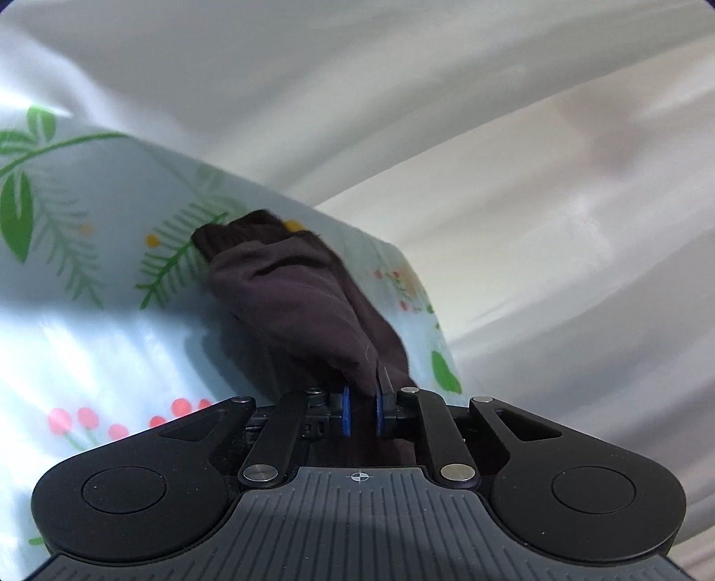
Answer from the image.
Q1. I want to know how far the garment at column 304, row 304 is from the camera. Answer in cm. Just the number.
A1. 11.7

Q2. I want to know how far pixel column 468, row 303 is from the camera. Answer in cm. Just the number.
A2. 51.4

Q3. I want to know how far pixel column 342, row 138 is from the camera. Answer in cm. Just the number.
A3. 38.9

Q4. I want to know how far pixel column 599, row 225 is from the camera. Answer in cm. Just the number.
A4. 39.5

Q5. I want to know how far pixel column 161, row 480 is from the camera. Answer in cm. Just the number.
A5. 5.1

